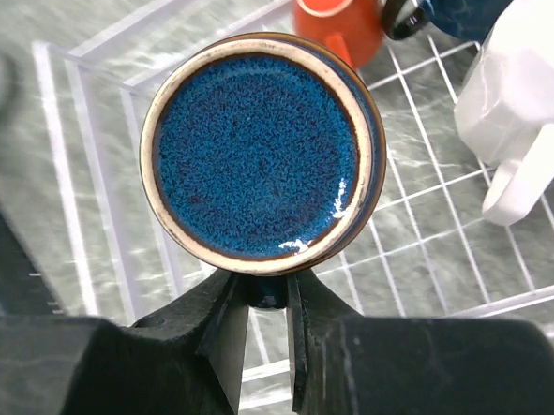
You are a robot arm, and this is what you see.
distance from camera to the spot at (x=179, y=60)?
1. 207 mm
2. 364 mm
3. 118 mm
2.
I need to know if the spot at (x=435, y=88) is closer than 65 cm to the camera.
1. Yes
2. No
1.
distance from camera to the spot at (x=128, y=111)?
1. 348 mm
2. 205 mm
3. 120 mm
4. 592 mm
1.
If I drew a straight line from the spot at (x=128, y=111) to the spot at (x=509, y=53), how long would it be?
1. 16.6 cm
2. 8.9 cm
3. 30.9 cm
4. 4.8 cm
3.
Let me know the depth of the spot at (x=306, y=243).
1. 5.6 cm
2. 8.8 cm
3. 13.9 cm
2.
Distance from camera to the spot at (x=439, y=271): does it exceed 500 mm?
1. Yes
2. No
2.
